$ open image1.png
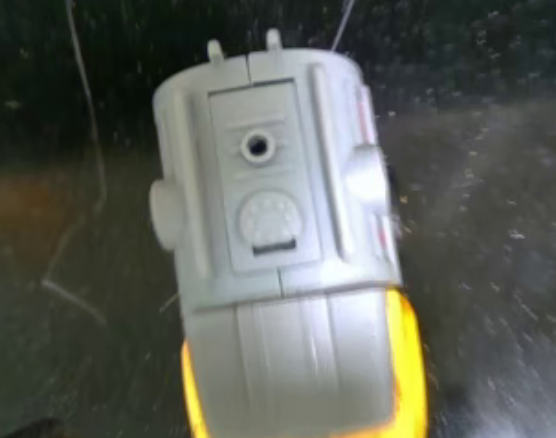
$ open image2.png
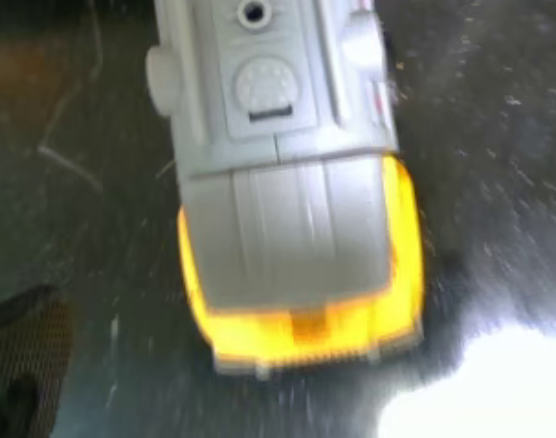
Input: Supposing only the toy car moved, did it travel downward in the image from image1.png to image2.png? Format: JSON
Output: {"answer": "no"}
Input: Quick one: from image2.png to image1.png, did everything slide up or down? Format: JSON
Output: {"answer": "down"}
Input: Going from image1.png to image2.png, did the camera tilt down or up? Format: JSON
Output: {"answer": "down"}
